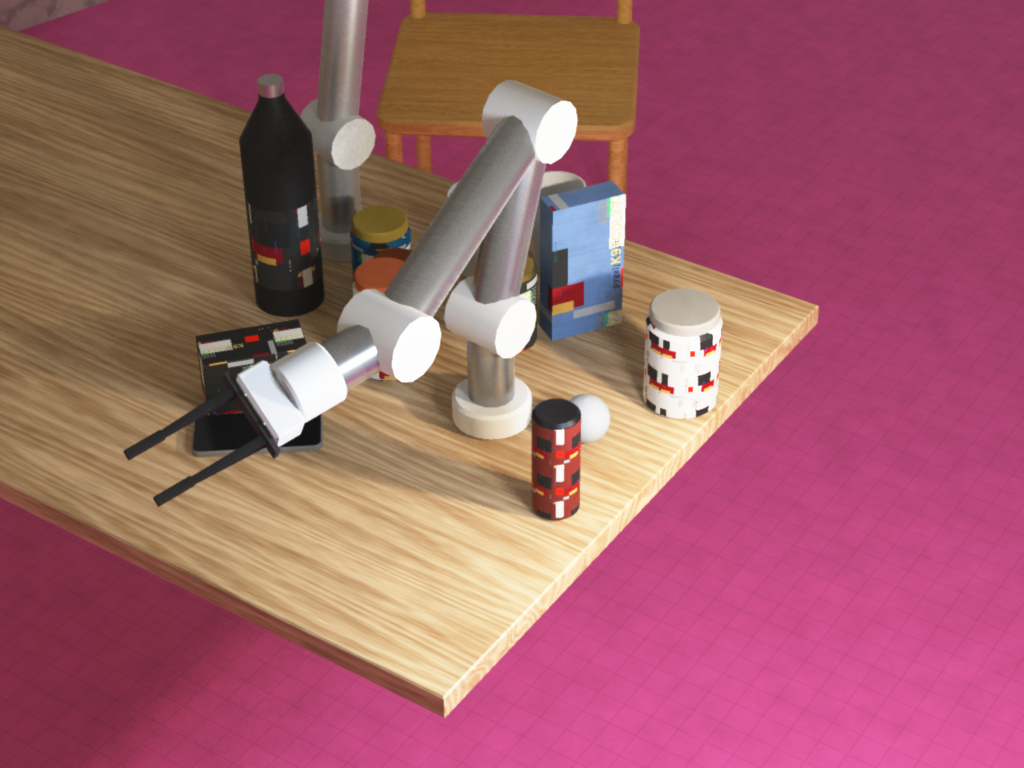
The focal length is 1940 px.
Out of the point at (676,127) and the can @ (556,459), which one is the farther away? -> the point at (676,127)
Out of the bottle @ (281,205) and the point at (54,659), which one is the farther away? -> the point at (54,659)
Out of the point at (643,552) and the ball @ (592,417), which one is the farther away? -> the point at (643,552)
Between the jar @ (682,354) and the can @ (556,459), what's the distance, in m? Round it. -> 0.2 metres
